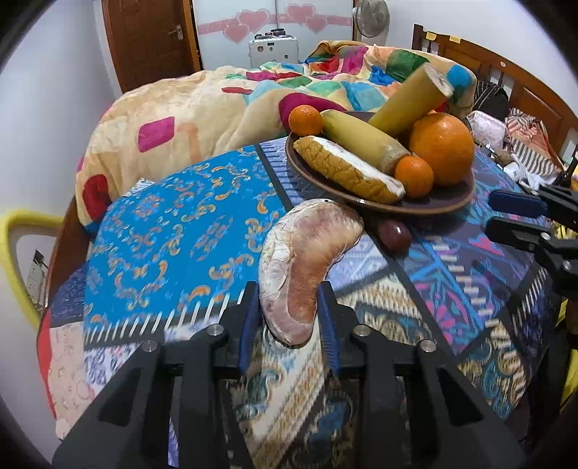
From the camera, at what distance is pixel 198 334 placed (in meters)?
0.075

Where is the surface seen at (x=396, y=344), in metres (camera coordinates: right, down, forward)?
(0.041, 0.043, 0.071)

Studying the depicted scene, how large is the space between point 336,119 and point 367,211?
0.359ft

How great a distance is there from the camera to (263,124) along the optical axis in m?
0.370

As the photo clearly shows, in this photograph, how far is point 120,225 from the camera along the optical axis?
179 mm

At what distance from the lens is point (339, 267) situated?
137mm

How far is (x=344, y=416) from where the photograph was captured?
0.080 m

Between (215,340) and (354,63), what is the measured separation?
944 mm

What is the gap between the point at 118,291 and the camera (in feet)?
0.433

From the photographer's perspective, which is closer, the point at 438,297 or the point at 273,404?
the point at 273,404

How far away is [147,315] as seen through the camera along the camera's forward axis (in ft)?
0.396

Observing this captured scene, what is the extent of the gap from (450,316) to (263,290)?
0.381 feet

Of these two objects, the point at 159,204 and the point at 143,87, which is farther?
the point at 143,87

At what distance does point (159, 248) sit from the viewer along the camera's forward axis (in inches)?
6.22

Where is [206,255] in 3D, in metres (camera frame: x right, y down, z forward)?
(-0.060, 0.016, 0.150)

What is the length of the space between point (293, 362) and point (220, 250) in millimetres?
90

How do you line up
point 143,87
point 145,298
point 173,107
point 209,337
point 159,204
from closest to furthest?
point 209,337 → point 145,298 → point 159,204 → point 173,107 → point 143,87

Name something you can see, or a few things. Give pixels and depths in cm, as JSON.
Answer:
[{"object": "brown plate", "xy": [444, 201], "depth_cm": 14.6}, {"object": "bright patchwork blanket", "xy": [202, 108], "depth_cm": 39.7}, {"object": "peeled pomelo segment", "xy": [303, 260], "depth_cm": 12.5}, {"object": "dark red date", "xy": [394, 233], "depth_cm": 13.3}]
